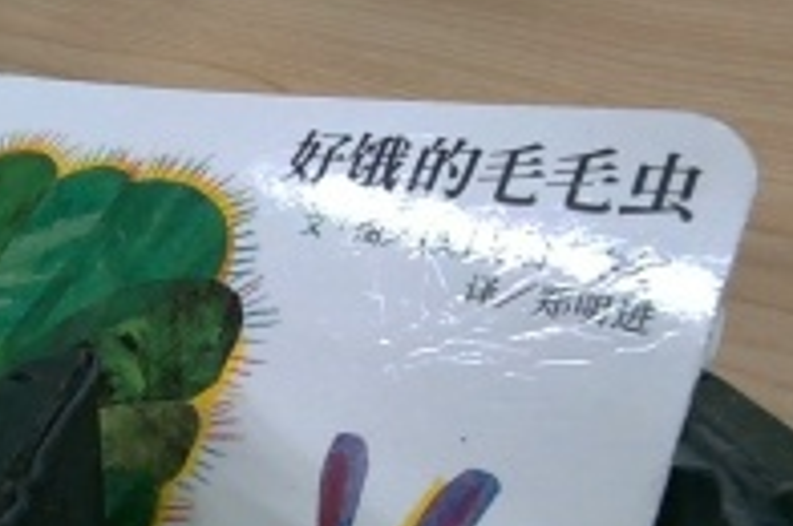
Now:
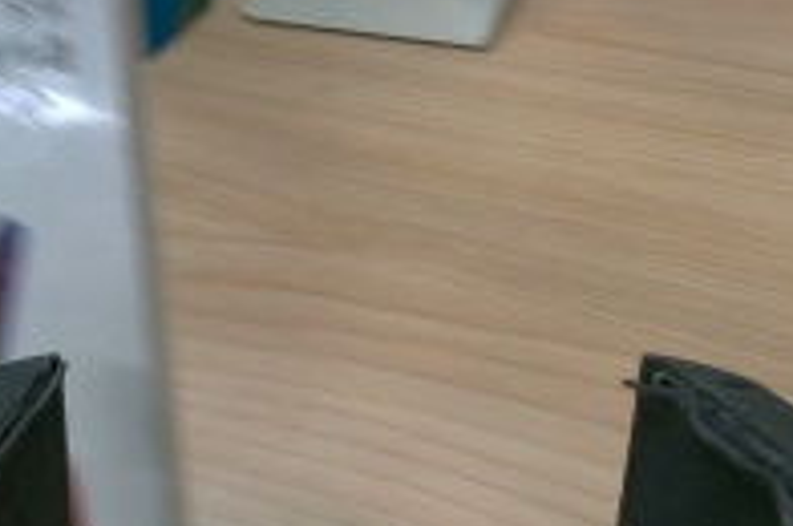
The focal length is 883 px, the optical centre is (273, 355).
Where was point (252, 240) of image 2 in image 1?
hidden
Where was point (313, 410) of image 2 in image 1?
hidden
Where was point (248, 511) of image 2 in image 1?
hidden
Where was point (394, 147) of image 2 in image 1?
[690, 22]
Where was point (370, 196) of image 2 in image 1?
[665, 81]
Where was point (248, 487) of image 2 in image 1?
hidden
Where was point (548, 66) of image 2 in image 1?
out of view
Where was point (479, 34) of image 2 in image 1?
out of view
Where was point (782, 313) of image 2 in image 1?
out of view
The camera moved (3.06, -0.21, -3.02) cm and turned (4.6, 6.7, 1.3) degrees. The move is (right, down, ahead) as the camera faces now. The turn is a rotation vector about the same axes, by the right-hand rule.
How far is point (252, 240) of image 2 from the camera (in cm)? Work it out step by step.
Same point in image 1: hidden, so can't triangulate
Estimated depth ≈ 21.0 cm
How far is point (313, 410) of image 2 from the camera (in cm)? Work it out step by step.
Same point in image 1: hidden, so can't triangulate
Estimated depth ≈ 17.5 cm
